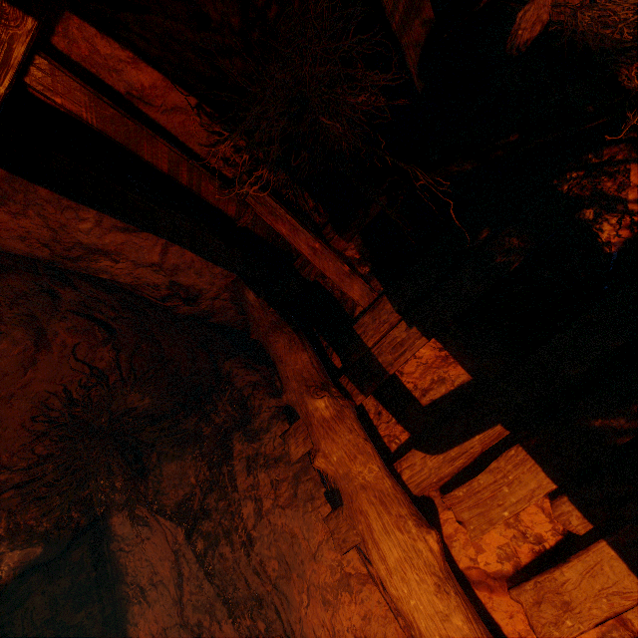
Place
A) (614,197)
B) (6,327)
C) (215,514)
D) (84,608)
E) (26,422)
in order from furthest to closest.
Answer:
(84,608)
(215,514)
(26,422)
(6,327)
(614,197)

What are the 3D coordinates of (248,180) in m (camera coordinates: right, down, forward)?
(-0.46, -0.90, 2.08)

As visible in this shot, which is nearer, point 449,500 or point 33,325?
point 449,500

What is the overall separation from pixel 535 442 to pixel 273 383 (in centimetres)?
264

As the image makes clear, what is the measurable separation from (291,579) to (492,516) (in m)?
1.81

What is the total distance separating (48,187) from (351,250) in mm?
2122

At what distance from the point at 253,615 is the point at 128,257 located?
3263 mm

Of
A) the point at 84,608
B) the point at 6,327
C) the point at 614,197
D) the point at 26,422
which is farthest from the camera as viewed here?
the point at 84,608

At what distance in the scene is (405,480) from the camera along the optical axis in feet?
6.72

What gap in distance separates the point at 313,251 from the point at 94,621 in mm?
4653

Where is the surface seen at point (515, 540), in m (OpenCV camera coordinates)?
(1.10, 1.24, 1.79)

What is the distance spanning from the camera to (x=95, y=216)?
2.21 meters

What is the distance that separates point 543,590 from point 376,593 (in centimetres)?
112

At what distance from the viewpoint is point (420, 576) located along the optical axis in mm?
1623

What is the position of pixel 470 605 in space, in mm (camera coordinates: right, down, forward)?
(763, 1448, 1611)

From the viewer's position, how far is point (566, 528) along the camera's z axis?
160cm

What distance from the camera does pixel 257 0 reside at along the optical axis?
184cm

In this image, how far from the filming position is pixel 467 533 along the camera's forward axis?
189 cm

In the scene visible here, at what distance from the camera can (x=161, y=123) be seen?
2041 millimetres

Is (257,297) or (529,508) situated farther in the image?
(257,297)

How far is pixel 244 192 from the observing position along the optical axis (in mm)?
2271

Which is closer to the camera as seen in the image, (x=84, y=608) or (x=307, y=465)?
(x=307, y=465)

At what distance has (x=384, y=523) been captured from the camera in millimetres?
1743
